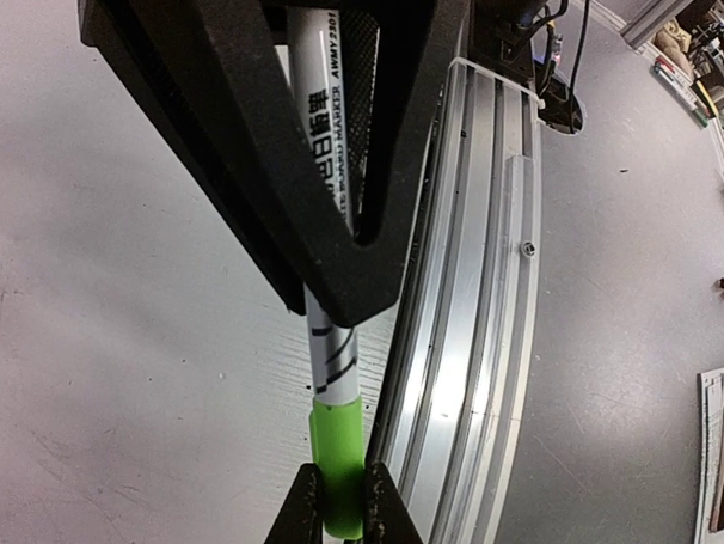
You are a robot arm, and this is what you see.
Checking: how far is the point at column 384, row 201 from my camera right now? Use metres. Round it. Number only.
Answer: 0.07
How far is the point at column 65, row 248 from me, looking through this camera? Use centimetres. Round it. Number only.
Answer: 21
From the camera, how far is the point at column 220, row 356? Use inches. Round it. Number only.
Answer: 9
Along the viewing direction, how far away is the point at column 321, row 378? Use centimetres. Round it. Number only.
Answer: 8
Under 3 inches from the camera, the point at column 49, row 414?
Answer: No.
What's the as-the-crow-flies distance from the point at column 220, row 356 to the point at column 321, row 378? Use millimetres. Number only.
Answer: 158
